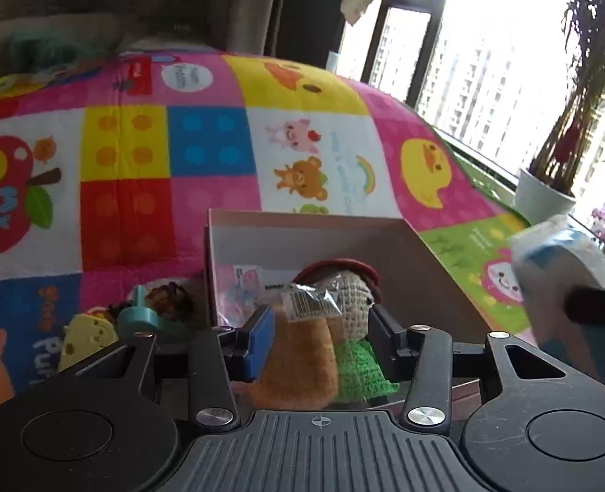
What's the camera's distance to the wrapped bread bun @ x=300, y=355? Answer in a sentence.
Answer:
The camera sees the wrapped bread bun @ x=300, y=355 at a depth of 0.190m.
Is the pink open box @ x=444, y=288 less than 0.2m out from the lens?
Answer:
no
does the surface at x=186, y=229 sit further than 0.6m away from the lens
Answer:
no
the crocheted doll @ x=352, y=293 further than 0.57m from cam
Answer:
no
Range to the surface at x=406, y=370? Answer in a sentence.
Answer:
From the viewpoint of this photo, the surface at x=406, y=370 is 0.097m away.
Find which of the surface at x=280, y=66 and the surface at x=447, y=118 lies farther from the camera. Answer in a sentence.
Answer:
Of the surface at x=280, y=66 and the surface at x=447, y=118, the one farther from the camera is the surface at x=447, y=118.
